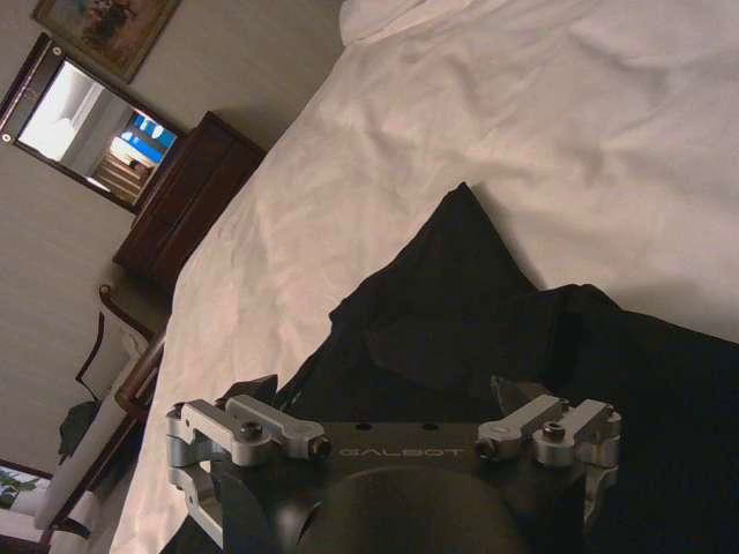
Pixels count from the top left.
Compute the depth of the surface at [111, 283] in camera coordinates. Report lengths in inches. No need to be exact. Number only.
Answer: 108
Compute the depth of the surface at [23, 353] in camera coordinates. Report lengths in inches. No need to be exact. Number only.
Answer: 131
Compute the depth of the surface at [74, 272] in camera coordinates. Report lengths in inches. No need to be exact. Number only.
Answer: 128
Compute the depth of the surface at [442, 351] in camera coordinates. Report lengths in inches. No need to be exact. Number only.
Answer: 13
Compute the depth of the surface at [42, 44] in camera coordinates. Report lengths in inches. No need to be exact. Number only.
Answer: 109
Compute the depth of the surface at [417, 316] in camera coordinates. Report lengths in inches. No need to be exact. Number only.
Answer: 15
